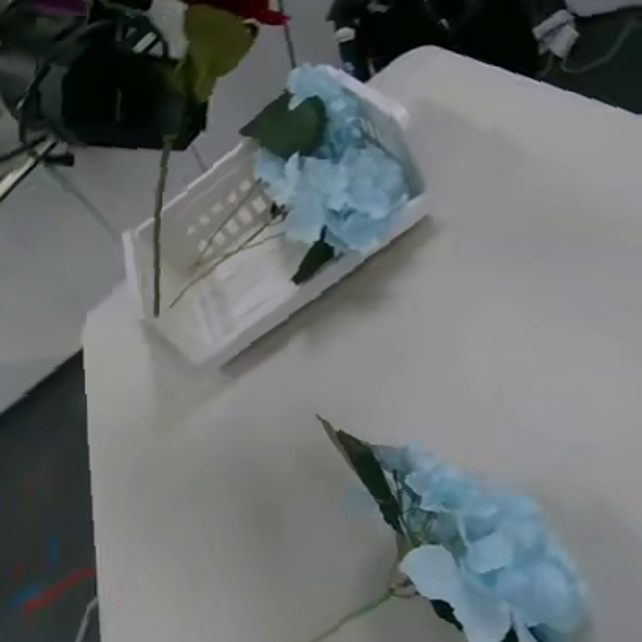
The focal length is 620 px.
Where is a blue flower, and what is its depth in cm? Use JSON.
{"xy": [492, 563], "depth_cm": 34.8}
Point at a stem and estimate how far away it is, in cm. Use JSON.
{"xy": [169, 139], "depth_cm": 45.7}
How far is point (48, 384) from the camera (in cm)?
274.7
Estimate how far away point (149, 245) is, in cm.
87.5
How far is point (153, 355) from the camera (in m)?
0.89
